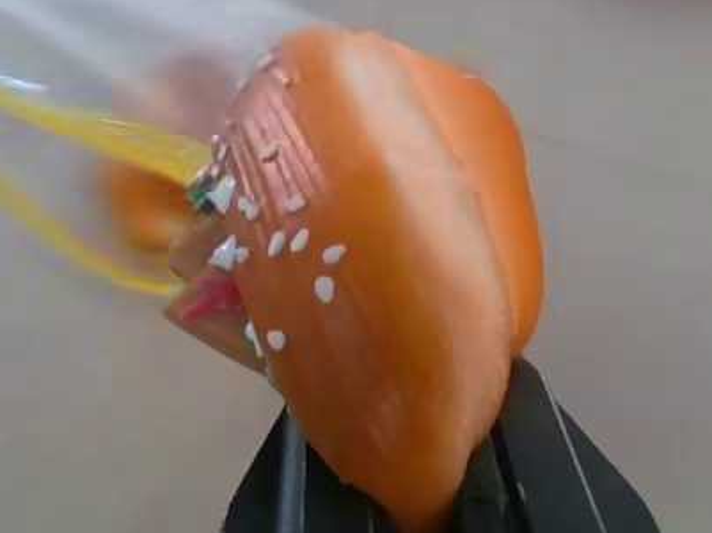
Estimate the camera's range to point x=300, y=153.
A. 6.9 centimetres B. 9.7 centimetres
A. 6.9 centimetres

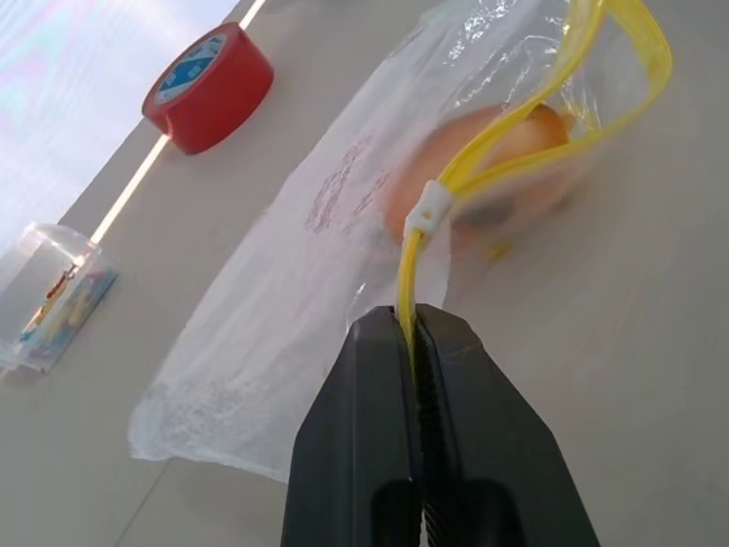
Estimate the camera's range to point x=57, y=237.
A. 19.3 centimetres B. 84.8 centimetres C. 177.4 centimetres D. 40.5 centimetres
D. 40.5 centimetres

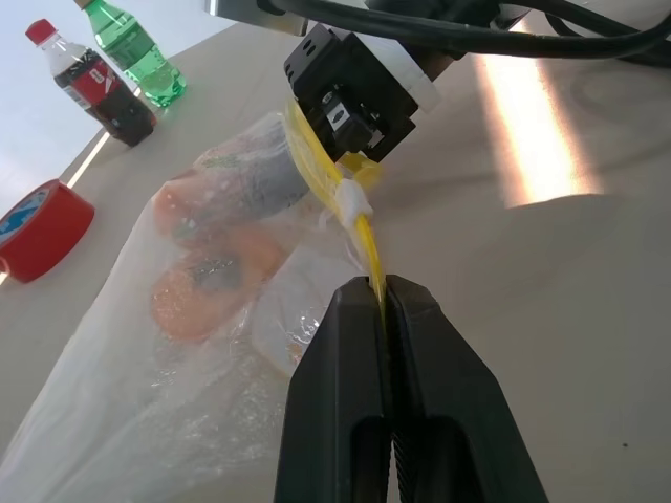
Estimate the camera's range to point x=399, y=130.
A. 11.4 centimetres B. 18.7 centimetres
B. 18.7 centimetres

